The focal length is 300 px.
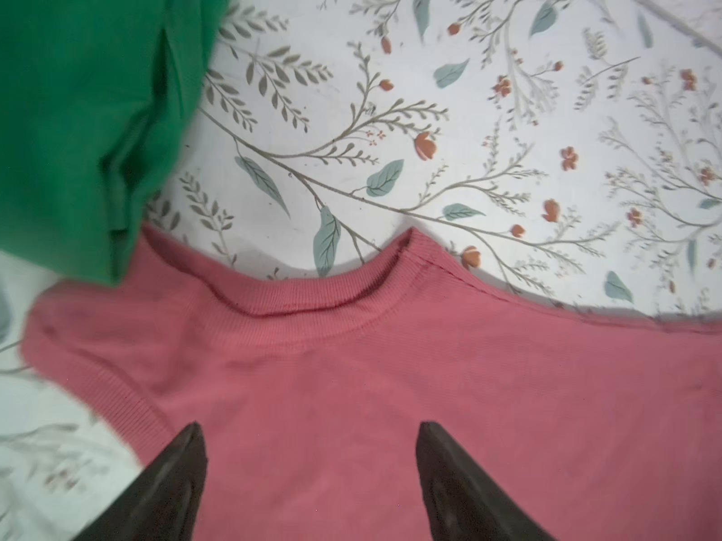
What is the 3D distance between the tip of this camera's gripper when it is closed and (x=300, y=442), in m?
0.089

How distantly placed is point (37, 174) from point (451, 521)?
172 millimetres

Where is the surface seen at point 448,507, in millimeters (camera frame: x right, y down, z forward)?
(22, 58, 83)

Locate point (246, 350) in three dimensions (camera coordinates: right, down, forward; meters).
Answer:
(-0.064, 0.041, 0.159)

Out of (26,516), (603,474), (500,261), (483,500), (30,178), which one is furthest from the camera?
(603,474)

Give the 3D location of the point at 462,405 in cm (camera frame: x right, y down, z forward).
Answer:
(6.3, 8.2, 20.9)

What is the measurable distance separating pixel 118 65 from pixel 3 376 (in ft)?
0.469

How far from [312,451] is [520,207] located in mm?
202

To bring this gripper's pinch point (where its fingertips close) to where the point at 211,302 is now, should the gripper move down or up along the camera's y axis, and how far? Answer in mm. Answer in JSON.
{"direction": "up", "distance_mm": 34}

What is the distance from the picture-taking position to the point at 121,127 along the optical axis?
11.1cm

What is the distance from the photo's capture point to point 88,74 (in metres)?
0.106

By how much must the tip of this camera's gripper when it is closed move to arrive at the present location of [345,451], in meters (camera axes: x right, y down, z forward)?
(0.005, 0.049, 0.086)

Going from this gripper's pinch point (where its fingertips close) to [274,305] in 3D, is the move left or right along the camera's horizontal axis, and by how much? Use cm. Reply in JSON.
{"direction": "left", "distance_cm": 3.4}

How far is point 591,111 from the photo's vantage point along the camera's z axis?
0.251 meters

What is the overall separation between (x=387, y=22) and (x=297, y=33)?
0.058m

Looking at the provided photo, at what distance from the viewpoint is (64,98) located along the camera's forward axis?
4.01 inches

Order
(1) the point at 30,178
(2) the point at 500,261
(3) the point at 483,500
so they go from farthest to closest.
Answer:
(2) the point at 500,261
(1) the point at 30,178
(3) the point at 483,500

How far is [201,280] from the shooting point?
15.1cm

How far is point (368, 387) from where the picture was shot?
0.606 feet

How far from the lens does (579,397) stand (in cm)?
24.5

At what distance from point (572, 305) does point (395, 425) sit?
0.154 meters

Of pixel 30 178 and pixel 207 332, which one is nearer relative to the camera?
pixel 30 178

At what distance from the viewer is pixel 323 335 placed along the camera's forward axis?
175 mm

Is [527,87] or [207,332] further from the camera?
[527,87]

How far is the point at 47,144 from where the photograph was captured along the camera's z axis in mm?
97

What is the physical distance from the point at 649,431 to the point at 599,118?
22.5 cm

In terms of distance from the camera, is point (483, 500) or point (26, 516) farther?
point (26, 516)
